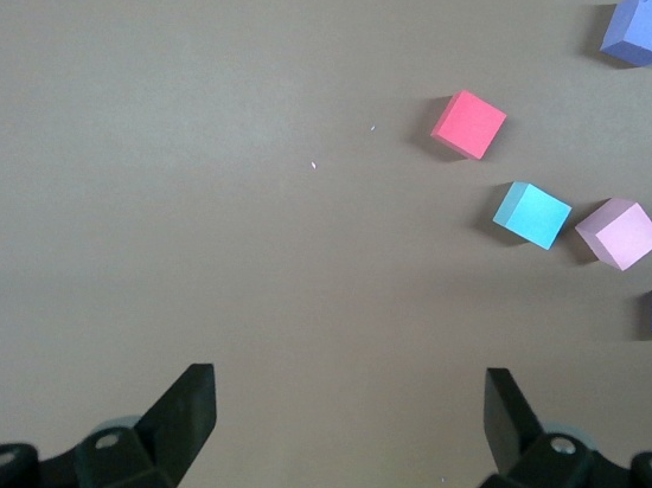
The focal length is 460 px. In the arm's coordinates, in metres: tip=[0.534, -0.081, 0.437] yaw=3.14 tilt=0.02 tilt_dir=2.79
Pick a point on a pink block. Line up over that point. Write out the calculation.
Pink block: at (468, 123)
Spot straight below the gripper: (366, 233)
Error right in the picture ≈ 0.122 m
Error up in the picture ≈ 0.132 m
Picture right, in the arm's axes = (cos(yaw), sin(yaw)) = (cos(3.14), sin(3.14)) = (-1.000, 0.002)
Picture up, in the arm's axes = (-sin(yaw), cos(yaw)) = (-0.002, -1.000)
Move = error right · picture right + error up · picture up = 0.122 · (-1.000, 0.002) + 0.132 · (-0.002, -1.000) = (-0.122, -0.132) m
Goal = tip + move = (0.534, -0.081) + (-0.122, -0.132) = (0.412, -0.213) m
Length of the move = √((-0.122)² + (-0.132)²) = 0.180 m
Lined up before moving (within 0.02 m)? 0.180 ≥ 0.02, so no
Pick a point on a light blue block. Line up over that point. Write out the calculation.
Light blue block: at (530, 212)
Spot straight below the gripper: (366, 233)
Error right in the picture ≈ 0.196 m
Error up in the picture ≈ 0.027 m
Picture right, in the arm's axes = (cos(yaw), sin(yaw)) = (cos(3.14), sin(3.14)) = (-1.000, 0.002)
Picture up, in the arm's axes = (-sin(yaw), cos(yaw)) = (-0.002, -1.000)
Move = error right · picture right + error up · picture up = 0.196 · (-1.000, 0.002) + 0.027 · (-0.002, -1.000) = (-0.196, -0.027) m
Goal = tip + move = (0.534, -0.081) + (-0.196, -0.027) = (0.338, -0.108) m
Length of the move = √((-0.196)² + (-0.027)²) = 0.198 m
Lined up before moving (within 0.02 m)? 0.198 ≥ 0.02, so no
